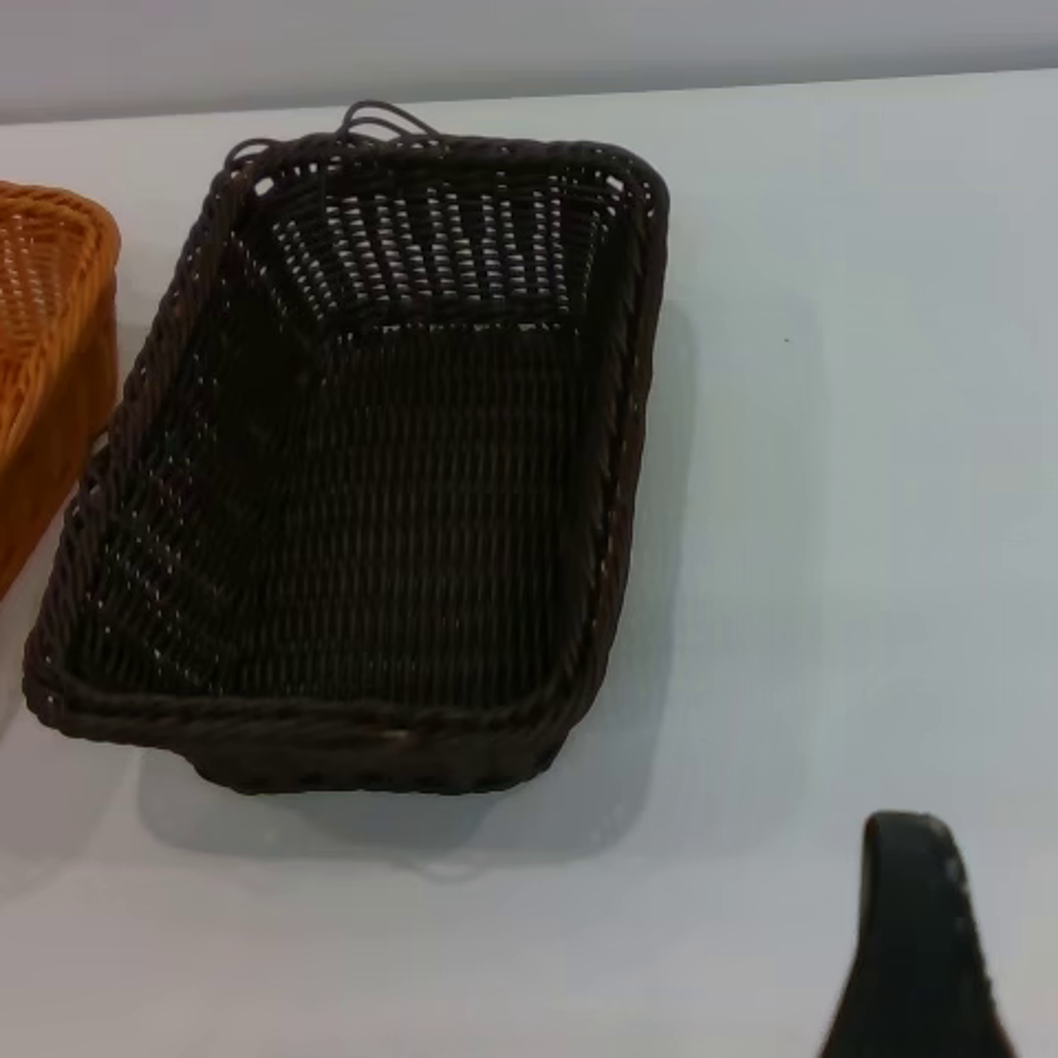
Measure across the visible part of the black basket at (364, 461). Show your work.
Actual size ≈ 20.9 cm
Edge pixels: (116, 412), (634, 507)
Apparent size = √((634 − 116)² + (507 − 412)²) = 527 px
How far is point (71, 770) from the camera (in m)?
0.536
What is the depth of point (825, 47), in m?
0.757
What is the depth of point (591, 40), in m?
0.756
